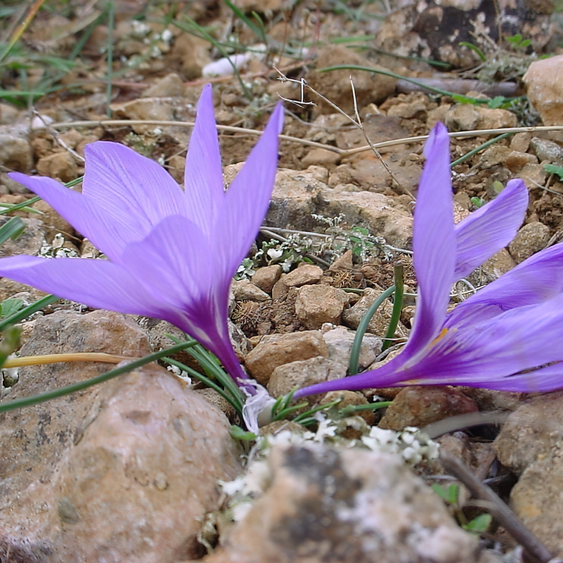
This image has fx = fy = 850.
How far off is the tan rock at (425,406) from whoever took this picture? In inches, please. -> about 7 in
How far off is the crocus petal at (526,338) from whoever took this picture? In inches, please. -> about 6 in
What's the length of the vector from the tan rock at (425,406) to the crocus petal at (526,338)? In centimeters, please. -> about 3 cm
